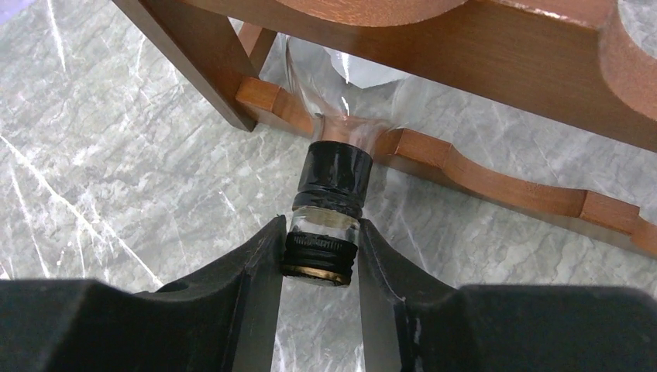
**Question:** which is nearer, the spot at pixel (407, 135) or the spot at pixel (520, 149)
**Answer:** The spot at pixel (407, 135)

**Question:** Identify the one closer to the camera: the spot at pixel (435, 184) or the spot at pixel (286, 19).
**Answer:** The spot at pixel (286, 19)

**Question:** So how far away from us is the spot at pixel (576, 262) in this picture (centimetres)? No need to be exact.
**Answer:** Approx. 20 centimeters

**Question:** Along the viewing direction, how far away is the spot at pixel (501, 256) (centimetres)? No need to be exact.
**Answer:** Approx. 20 centimeters

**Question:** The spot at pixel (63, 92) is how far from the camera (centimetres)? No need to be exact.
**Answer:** Approx. 23 centimeters

